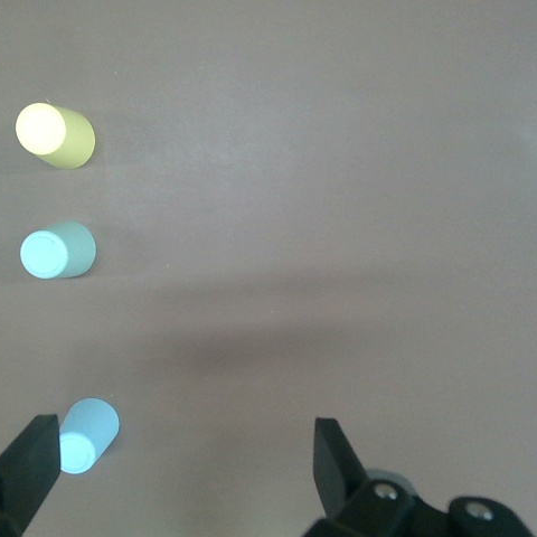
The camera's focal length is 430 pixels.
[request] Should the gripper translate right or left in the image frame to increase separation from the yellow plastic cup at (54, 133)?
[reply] Right
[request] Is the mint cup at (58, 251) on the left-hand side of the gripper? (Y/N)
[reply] Y
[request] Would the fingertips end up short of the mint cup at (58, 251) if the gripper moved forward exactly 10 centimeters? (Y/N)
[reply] Y
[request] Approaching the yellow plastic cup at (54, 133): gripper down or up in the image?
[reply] Up
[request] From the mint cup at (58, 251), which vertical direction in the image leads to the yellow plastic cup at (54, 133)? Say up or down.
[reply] Up
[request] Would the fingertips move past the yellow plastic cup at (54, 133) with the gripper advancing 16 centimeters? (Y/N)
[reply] N
